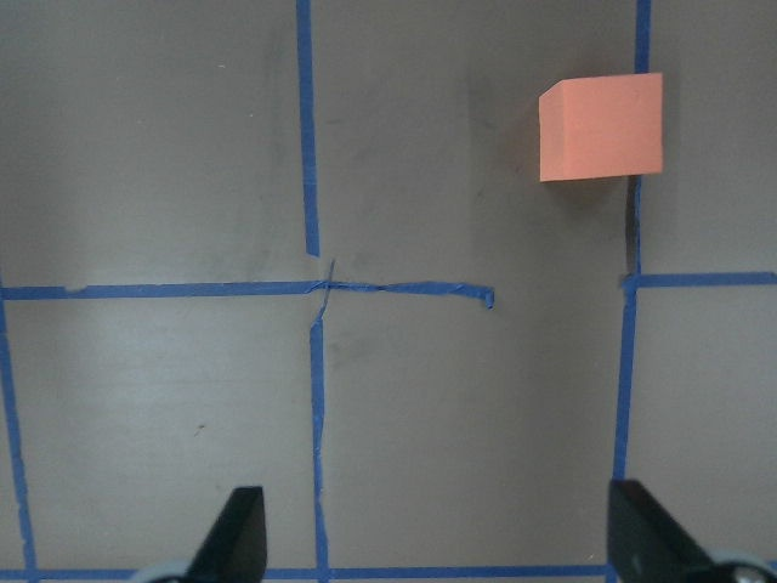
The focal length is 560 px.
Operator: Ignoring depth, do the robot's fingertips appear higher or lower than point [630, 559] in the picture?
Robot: The robot's fingertips are higher in the picture.
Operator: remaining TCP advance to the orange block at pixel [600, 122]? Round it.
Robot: The fingertips would draw even with the orange block at pixel [600, 122] after a forward move of 0.20 m.
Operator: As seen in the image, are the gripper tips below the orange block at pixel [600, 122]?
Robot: Yes.
